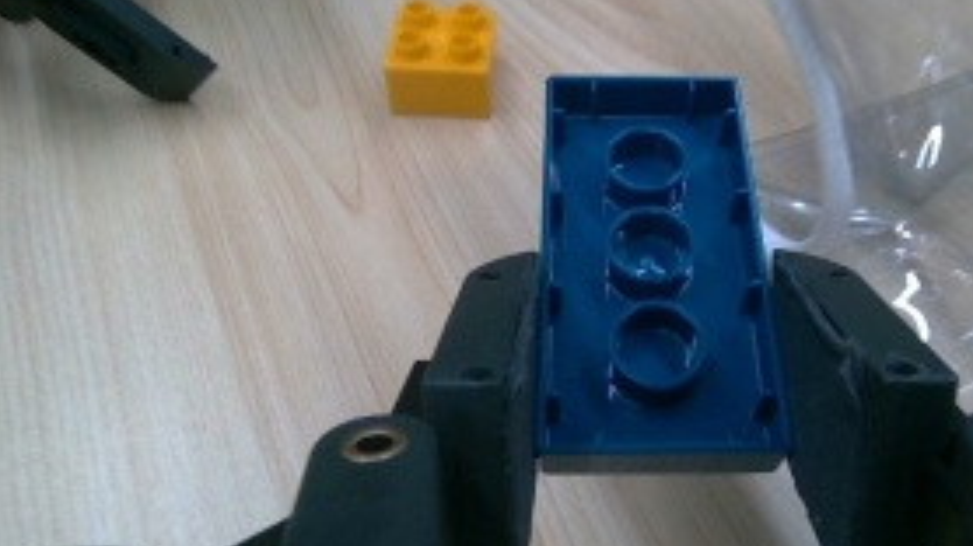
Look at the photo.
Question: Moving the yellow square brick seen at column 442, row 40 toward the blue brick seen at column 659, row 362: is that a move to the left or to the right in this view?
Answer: right

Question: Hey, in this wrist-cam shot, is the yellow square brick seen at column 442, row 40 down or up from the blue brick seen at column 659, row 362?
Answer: up

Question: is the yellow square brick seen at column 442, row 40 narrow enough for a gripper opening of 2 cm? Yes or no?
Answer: no

